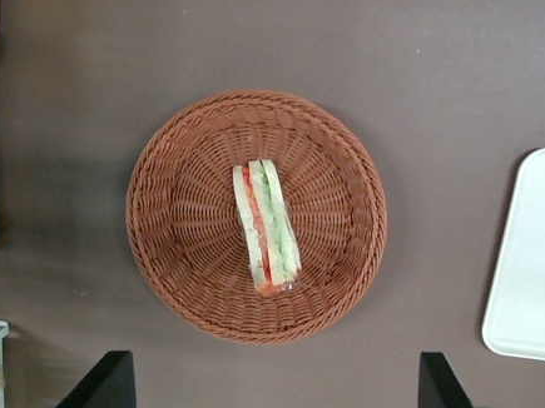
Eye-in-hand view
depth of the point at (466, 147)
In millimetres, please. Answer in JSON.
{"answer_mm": 549}
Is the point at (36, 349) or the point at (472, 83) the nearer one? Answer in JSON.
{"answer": "point at (472, 83)"}
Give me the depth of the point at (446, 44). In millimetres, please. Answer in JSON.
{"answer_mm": 527}
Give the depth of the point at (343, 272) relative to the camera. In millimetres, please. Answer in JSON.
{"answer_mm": 568}
